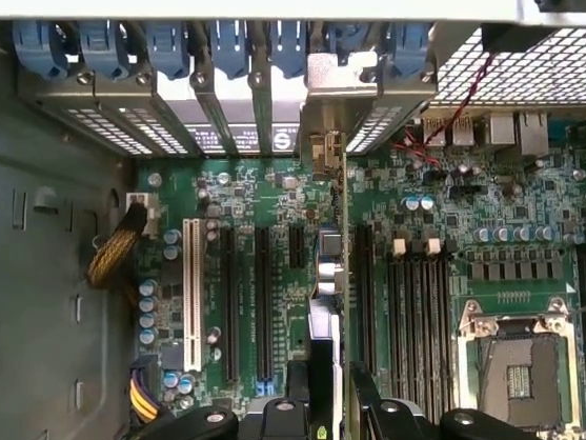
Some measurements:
straight-line distance the CPU socket seen at [517, 362] to the gpu seen at [329, 325] ... 188 mm
front-most of pixel [196, 138], the gpu seen at [329, 325] ... the gpu seen at [329, 325]
Euclidean pixel [196, 138]–pixel [100, 102] ... 65 mm
distance camera to the CPU socket seen at [517, 362] ... 255 mm
pixel [100, 102] camera range ... 150 mm
point-to-point distance pixel [169, 357]–pixel [164, 180] ... 105 mm
depth to pixel [203, 157] ... 256 mm
